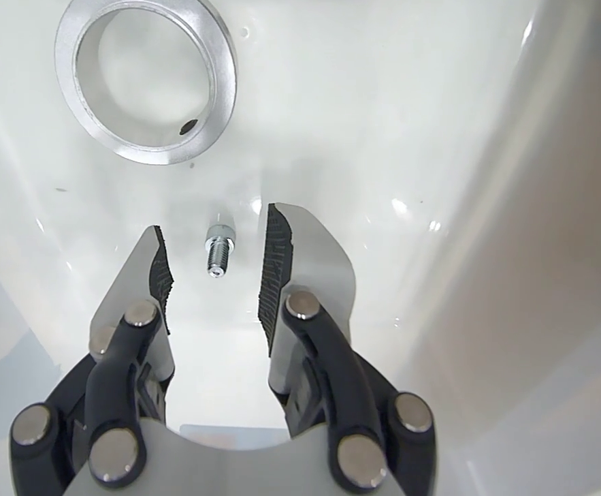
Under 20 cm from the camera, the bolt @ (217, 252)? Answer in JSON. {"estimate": true}
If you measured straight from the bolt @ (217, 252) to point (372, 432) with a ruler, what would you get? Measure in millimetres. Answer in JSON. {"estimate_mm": 84}
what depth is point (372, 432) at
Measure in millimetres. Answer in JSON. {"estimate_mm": 66}
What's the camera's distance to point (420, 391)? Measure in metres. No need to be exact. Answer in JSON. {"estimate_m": 0.18}
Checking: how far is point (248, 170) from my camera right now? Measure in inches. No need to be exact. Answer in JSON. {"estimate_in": 5}
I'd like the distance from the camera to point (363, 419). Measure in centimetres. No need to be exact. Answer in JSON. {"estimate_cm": 7}
